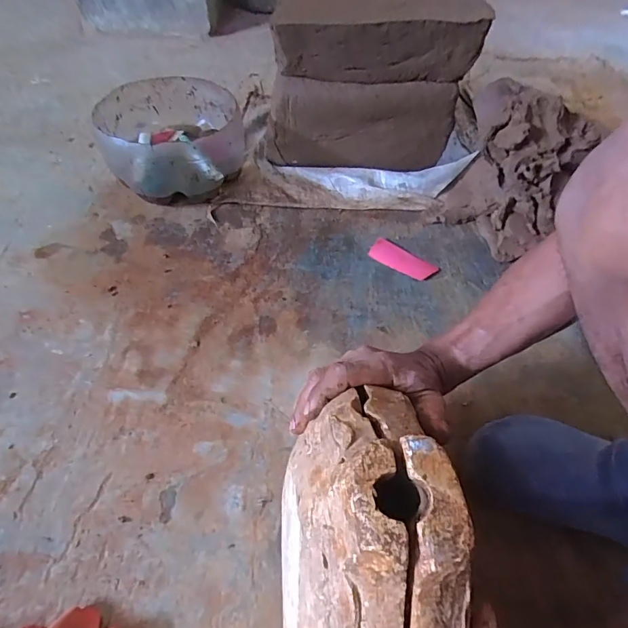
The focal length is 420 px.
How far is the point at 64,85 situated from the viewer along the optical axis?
3.334 ft

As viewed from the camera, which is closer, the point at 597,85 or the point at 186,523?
the point at 186,523

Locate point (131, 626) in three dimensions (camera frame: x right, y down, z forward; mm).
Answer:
(-170, 292, 393)

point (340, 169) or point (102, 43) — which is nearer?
point (340, 169)

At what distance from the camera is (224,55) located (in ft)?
3.700

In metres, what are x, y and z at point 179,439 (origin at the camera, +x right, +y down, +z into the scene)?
(-0.160, 0.148, 0.501)

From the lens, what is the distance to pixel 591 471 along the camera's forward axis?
416 millimetres

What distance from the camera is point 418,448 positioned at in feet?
0.766

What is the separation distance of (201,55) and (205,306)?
2.943ft

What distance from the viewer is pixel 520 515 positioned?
43.9 cm

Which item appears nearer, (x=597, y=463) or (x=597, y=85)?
(x=597, y=463)

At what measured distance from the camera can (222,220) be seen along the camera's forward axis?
29.27 inches

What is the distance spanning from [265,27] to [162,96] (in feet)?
2.170

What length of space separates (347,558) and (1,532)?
404 mm

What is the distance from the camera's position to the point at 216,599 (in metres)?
0.408

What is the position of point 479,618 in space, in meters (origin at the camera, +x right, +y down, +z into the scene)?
(0.100, 0.184, 0.255)

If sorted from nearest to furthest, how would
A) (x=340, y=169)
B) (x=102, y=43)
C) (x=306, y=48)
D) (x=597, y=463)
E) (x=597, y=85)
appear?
(x=597, y=463), (x=306, y=48), (x=340, y=169), (x=597, y=85), (x=102, y=43)

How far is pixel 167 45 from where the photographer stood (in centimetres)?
117.5

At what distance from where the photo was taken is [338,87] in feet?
2.247

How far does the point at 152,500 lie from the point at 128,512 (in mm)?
26

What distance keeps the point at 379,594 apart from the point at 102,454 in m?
0.382

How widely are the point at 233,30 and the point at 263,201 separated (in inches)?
32.04

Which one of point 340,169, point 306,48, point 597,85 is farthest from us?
point 597,85
